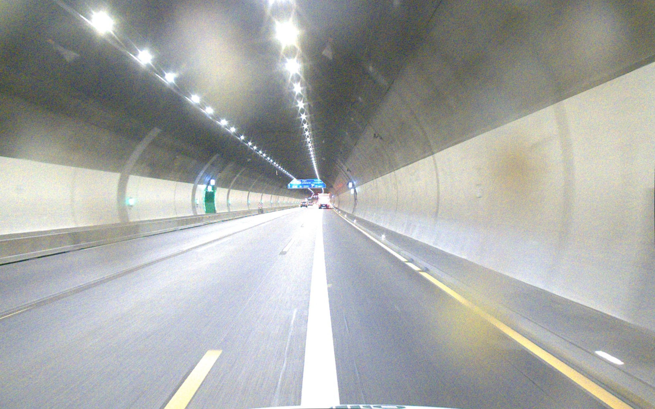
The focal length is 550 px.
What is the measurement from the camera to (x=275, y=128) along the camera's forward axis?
52.3 m

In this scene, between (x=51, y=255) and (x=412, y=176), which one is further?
(x=412, y=176)

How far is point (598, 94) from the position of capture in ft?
25.5

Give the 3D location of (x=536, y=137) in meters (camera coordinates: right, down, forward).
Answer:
(3.81, -1.14, 10.31)

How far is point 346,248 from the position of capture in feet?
59.9

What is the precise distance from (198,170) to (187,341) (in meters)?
48.7

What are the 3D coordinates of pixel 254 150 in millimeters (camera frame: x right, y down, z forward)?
(-9172, -5691, 64704)

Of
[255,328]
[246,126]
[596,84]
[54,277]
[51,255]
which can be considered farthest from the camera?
[246,126]

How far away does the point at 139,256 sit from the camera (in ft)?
48.5

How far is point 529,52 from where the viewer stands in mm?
9327

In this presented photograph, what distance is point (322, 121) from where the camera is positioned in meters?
39.6

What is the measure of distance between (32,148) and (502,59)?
20.8m

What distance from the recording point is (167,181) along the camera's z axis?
45076 millimetres

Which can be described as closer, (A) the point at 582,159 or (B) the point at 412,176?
(A) the point at 582,159

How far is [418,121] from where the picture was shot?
19.1 meters

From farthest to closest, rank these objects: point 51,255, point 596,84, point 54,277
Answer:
1. point 51,255
2. point 54,277
3. point 596,84

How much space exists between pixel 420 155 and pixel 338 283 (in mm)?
11734

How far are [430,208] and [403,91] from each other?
4.53 meters

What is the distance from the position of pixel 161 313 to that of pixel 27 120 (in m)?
18.2

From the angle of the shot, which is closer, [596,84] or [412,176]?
[596,84]

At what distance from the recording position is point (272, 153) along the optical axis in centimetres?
7629

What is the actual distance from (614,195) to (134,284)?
7948 millimetres

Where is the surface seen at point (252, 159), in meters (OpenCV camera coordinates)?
(-10.57, -5.25, 72.47)
